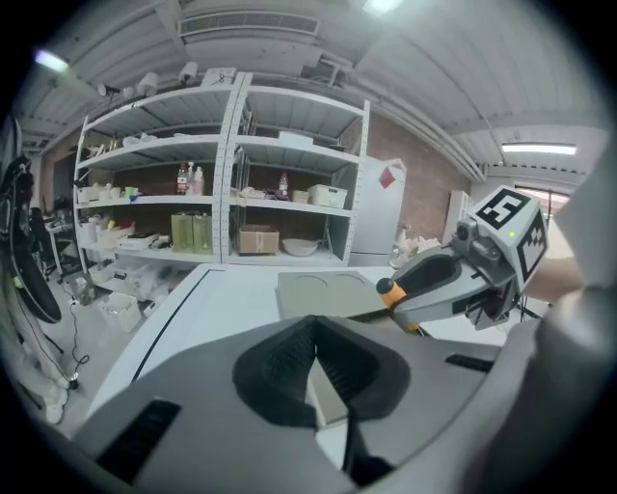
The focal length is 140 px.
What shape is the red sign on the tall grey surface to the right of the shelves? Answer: It is a diamond shape.
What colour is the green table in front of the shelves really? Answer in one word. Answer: White
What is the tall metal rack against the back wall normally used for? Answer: It is normally used for storing items on its shelves.
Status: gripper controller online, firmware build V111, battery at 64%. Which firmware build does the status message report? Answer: Build V111
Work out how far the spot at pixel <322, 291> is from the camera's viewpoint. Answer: Approximately 30.3 cm.
